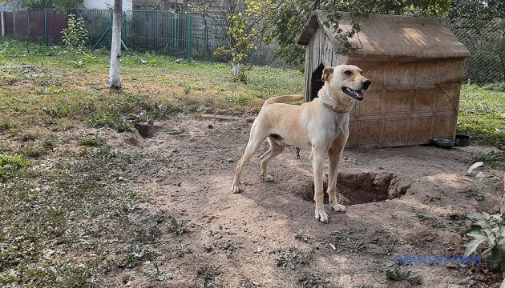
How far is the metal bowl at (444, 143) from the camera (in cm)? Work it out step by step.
Edges: (432, 141), (454, 145)
Physical span ≈ 40.1 cm
Span in the image = sqrt((454 - 432)^2 + (145 - 141)^2) = 22 px
Focal length ≈ 400 px
Distance from the camera = focal length * physical span / span in the image = 400 * 40.1 / 22 = 729.1 cm
